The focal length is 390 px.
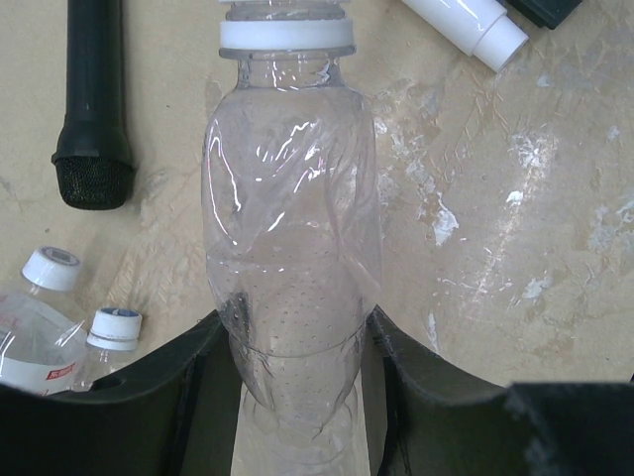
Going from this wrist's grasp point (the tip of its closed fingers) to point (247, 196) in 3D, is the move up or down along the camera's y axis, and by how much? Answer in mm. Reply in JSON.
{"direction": "up", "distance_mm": 34}

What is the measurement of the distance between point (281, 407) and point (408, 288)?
168 millimetres

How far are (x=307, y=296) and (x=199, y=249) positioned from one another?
20.9cm

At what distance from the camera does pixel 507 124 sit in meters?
0.249

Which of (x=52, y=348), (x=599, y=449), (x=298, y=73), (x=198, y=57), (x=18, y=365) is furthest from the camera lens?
(x=198, y=57)

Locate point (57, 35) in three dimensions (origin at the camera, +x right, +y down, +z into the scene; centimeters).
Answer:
(-21.2, -16.4, 30.5)

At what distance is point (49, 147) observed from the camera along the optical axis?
11.96 inches

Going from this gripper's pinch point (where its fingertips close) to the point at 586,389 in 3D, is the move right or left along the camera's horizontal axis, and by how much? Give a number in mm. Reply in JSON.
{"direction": "right", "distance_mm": 31}

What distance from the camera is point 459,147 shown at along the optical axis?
25.3 centimetres

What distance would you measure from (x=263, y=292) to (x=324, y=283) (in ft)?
0.047

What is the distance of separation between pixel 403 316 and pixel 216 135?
7.85 inches

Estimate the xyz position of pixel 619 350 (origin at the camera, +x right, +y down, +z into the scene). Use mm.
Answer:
(182, 67, 234)

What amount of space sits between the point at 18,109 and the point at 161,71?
0.129m

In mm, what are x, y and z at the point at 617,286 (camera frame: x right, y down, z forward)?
(181, 28, 235)

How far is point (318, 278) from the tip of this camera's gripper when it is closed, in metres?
0.061

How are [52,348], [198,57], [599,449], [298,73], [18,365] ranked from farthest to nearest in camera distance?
[198,57] > [52,348] > [18,365] > [298,73] > [599,449]

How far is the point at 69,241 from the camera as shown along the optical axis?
0.979 feet

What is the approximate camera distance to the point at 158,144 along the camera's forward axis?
288mm

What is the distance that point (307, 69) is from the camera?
0.083m

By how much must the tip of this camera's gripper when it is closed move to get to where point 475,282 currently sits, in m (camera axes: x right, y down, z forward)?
(0.106, 0.002, 0.101)

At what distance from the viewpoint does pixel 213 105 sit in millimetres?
282

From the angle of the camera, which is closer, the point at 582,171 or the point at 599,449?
the point at 599,449

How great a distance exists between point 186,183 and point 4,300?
154 mm

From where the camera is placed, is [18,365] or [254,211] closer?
[254,211]

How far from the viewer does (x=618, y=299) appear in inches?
9.24

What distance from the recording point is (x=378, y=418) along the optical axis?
0.095 meters
